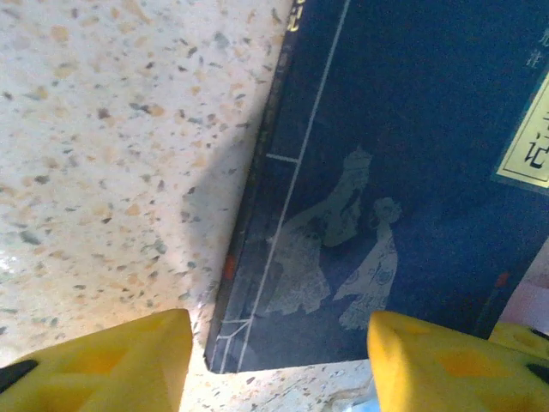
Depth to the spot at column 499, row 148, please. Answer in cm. 11.1 cm
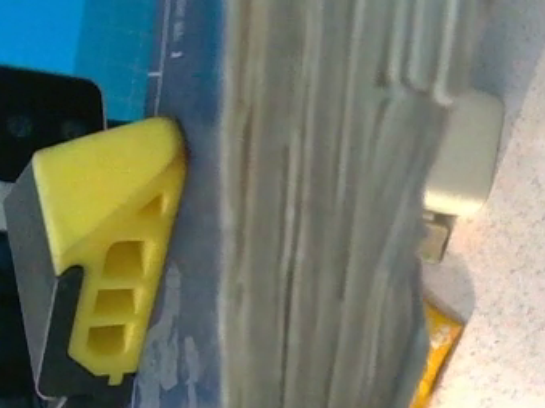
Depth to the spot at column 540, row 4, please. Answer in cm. 60.3 cm
